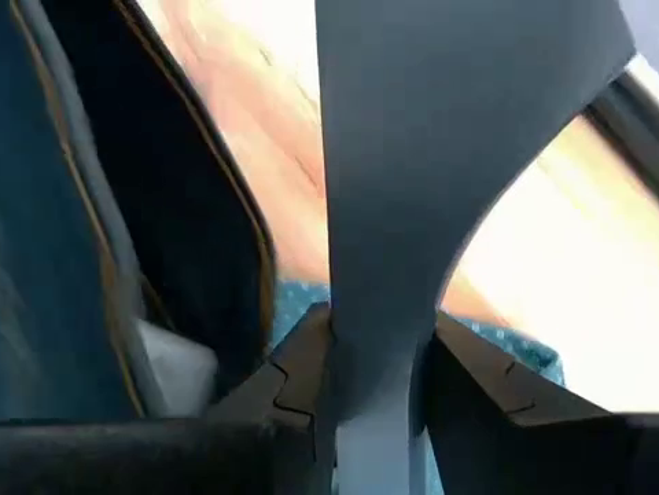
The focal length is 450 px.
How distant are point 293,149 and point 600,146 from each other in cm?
15.8

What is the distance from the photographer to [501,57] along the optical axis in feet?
0.210

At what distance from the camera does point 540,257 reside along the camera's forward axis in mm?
220

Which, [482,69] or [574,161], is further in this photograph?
[574,161]

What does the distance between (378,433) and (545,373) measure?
0.153 meters

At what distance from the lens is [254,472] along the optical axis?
3.5cm

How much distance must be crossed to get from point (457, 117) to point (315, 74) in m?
0.181

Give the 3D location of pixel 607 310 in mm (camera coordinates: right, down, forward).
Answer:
(139, 31, 217)

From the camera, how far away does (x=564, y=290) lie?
0.717 ft

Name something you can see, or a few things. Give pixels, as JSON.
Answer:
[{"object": "black hanger", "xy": [449, 124]}]

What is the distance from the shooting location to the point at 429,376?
87 mm

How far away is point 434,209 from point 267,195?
16.3cm

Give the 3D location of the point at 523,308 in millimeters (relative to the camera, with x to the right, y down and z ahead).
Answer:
(97, 30, 219)

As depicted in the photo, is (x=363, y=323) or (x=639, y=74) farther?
(x=639, y=74)

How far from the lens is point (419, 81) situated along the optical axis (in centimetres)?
6.7

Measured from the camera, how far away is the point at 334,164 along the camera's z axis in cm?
7.3

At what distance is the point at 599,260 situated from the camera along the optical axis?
8.63 inches
